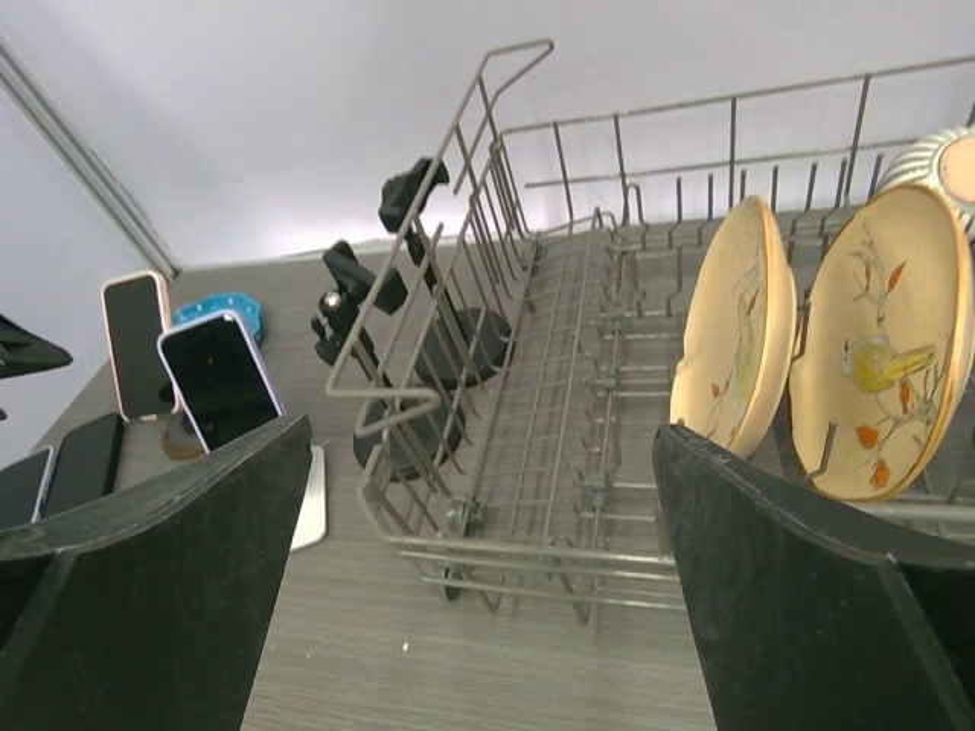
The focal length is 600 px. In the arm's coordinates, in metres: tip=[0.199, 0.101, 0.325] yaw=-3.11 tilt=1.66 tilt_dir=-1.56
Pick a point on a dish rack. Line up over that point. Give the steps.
Dish rack: pixel (540, 509)
Where the gripper would land: below the picture
Gap right in the picture ≈ -0.047 m
Gap up in the picture ≈ 0.172 m
Picture right, in the arm's axes = (cos(yaw), sin(yaw)) = (cos(-3.11), sin(-3.11)) = (-1.000, -0.032)
Picture up, in the arm's axes = (-sin(yaw), cos(yaw)) = (0.032, -1.000)
Move = gap right × picture right + gap up × picture up = -0.047 × (-1.000, -0.032) + 0.172 × (0.032, -1.000) = (0.053, -0.170) m
Goal = tip + move = (0.199, 0.101) + (0.053, -0.170) = (0.252, -0.069) m
Distance to move = √(0.053² + (-0.170)²) = 0.178 m
Already lined up (within 0.02 m)? 0.178 ≥ 0.02, so no
